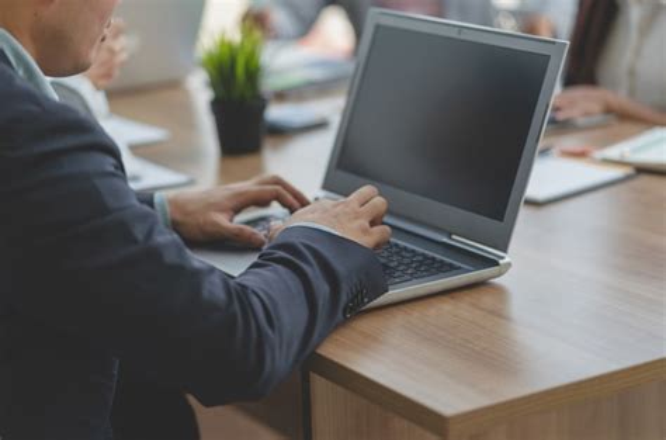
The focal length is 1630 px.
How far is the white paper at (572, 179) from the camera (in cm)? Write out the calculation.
Opposite edges: (524, 196), (634, 171)
Real size ≈ 16.2 cm
Size in pixels = sqrt((634 - 524)^2 + (196 - 171)^2) = 113 px
Depth = focal length * real size / size in pixels = 1630 * 16.2 / 113 = 233.7 cm
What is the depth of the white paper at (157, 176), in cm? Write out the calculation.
Opposite edges: (135, 162), (192, 183)
Real size ≈ 9.2 cm
Size in pixels = sqrt((192 - 135)^2 + (183 - 162)^2) = 61 px
Depth = focal length * real size / size in pixels = 1630 * 9.2 / 61 = 245.8 cm
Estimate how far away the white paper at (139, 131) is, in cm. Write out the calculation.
Opposite edges: (101, 120), (167, 139)
Real size ≈ 11.7 cm
Size in pixels = sqrt((167 - 101)^2 + (139 - 120)^2) = 69 px
Depth = focal length * real size / size in pixels = 1630 * 11.7 / 69 = 276.4 cm
